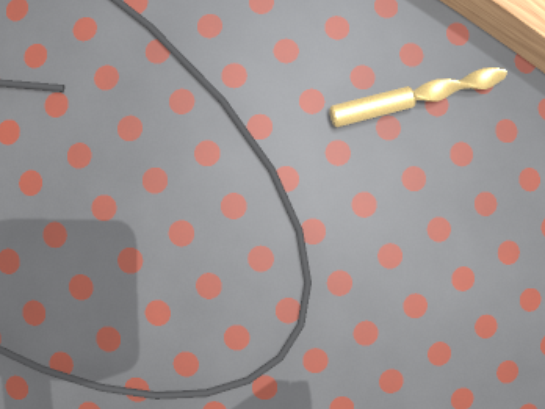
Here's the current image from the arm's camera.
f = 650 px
i need the depth for the spot at pixel <431, 69>
(in mm) Answer in JSON.
Answer:
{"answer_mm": 260}
What's the distance from my viewpoint to the spot at pixel <537, 174>? (in mm) Answer in JSON.
Answer:
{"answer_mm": 261}
Please estimate how far the spot at pixel <431, 69> lies from the spot at pixel <448, 221>. (in mm) Answer in JSON.
Answer:
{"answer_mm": 64}
Is the separation between the spot at pixel <288, 373> and the camera under 100 millimeters? Answer in JSON.
Answer:
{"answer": false}
i need the depth for the spot at pixel <448, 221>
(in mm) Answer in JSON.
Answer:
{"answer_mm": 258}
How far apart are the spot at pixel <537, 174> and the spot at pixel <331, 49> in real space, point to point? (in mm) Answer in JSON.
Answer:
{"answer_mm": 103}
